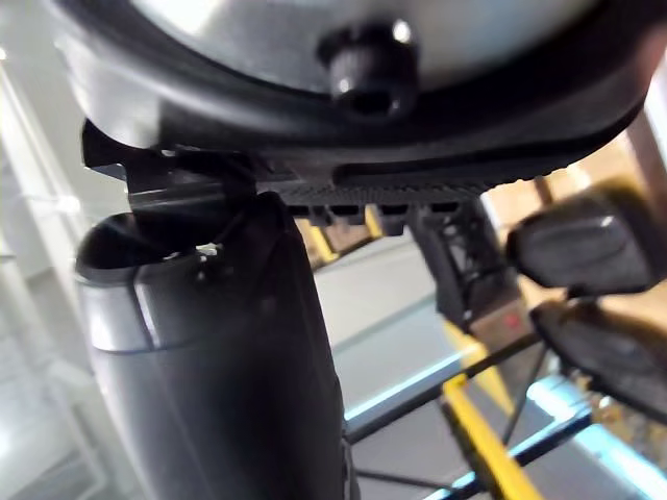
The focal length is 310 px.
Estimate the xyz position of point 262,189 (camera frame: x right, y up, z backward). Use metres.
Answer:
(-0.018, 0.016, -0.074)

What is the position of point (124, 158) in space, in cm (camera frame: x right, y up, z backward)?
(-4.3, 1.9, -6.2)

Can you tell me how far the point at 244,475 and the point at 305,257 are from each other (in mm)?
46

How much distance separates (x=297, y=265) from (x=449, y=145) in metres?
0.039

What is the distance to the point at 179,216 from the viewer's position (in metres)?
0.062

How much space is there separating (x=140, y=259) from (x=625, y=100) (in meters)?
0.093

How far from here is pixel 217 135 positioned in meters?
0.052

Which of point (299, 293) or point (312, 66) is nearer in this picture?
point (312, 66)

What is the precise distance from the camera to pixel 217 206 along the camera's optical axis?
0.060 meters

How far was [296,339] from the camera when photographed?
6.7 cm

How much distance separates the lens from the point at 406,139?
5.2 centimetres

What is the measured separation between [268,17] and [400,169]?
3.6 cm

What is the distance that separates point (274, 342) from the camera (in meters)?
0.062

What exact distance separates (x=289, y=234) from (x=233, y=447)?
4.3 centimetres

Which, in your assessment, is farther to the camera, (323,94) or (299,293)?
(299,293)

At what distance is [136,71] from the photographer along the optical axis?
45 mm

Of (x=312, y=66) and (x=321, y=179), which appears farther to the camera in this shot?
(x=321, y=179)

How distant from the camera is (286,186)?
7.5 centimetres

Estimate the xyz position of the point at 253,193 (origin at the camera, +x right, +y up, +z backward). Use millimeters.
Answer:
(-18, 13, -66)

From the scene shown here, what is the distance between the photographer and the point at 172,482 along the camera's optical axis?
0.060m

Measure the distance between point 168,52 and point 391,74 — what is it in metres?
0.032
